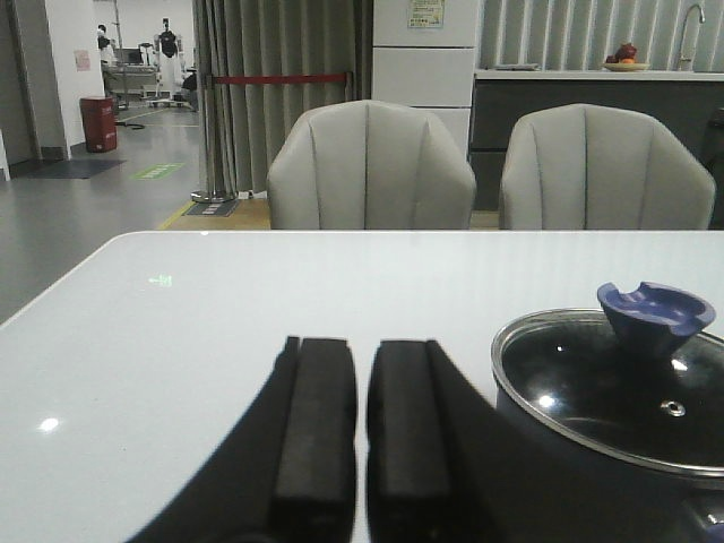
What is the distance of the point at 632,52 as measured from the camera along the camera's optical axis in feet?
10.70

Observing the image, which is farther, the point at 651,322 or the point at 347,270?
the point at 347,270

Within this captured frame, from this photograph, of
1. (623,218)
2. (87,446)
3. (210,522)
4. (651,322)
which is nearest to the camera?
(210,522)

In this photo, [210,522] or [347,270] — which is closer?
[210,522]

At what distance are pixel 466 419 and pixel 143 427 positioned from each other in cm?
40.1

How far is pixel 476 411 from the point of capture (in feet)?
0.29

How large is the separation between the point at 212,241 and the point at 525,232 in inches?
19.40

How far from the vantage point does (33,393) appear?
0.47 m

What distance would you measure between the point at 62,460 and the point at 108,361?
0.14 meters

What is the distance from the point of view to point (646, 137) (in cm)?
131.2

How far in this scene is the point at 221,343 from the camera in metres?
0.55

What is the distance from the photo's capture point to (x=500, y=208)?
1.26 meters

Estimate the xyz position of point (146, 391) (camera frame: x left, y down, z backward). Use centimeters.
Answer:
(18.2, 12.2, -46.9)

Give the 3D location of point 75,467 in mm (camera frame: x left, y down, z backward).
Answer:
(197, 151, -383)

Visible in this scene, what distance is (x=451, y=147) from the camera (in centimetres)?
130.2

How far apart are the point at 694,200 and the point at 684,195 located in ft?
0.07

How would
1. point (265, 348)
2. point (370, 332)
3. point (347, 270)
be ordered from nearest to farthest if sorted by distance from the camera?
1. point (265, 348)
2. point (370, 332)
3. point (347, 270)

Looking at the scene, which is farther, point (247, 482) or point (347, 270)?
point (347, 270)

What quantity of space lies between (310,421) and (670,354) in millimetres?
291

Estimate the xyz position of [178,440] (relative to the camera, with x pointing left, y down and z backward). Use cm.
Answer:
(13.6, 14.2, -41.0)

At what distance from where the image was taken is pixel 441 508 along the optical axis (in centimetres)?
7.7

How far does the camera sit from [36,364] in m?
0.51

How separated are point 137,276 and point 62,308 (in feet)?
0.34
